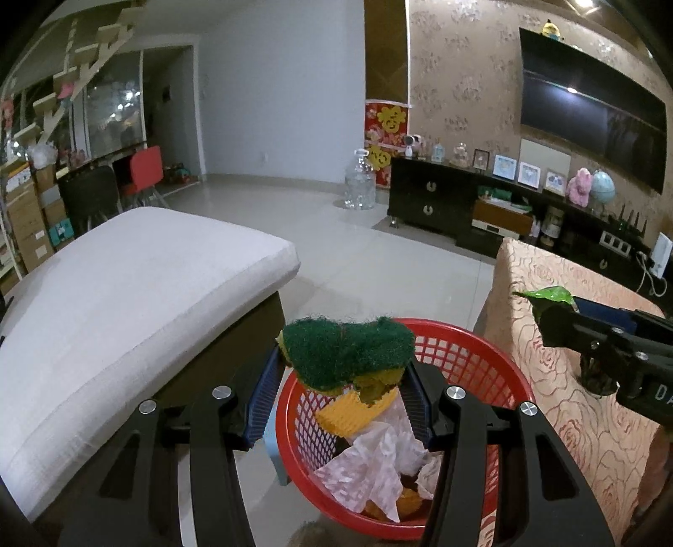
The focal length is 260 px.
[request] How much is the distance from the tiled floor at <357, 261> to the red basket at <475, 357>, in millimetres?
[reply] Approximately 1043 mm.
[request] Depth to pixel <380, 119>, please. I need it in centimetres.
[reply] Depth: 160.6 cm.
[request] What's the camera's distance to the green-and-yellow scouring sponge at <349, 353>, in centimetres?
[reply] The camera is 10.3 cm from the green-and-yellow scouring sponge at <349, 353>.
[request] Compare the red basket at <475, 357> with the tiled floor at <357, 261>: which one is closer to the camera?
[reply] The closer one is the red basket.
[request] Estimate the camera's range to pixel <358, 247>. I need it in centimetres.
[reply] About 136.2 cm from the camera.
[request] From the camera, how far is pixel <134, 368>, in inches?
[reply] Depth: 9.7 in.
